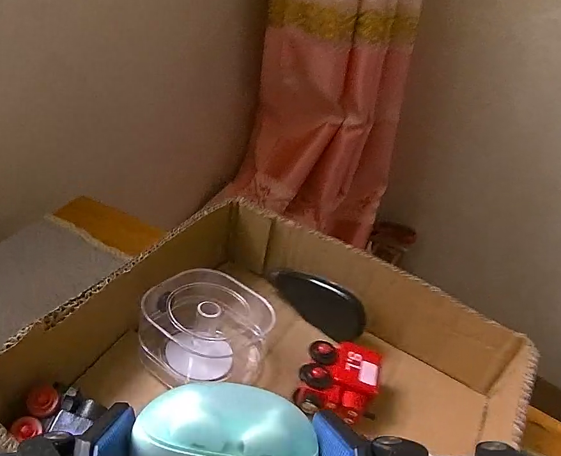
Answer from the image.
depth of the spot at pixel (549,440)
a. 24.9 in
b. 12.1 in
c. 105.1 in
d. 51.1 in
b
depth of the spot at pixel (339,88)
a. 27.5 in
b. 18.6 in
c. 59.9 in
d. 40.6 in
a
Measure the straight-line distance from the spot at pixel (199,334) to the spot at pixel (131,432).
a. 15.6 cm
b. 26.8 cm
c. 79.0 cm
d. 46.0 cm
a
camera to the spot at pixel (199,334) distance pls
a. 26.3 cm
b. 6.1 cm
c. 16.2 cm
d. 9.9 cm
a
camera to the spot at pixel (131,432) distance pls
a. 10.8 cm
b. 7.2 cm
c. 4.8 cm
a
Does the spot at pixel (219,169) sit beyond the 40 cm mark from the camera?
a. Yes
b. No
a
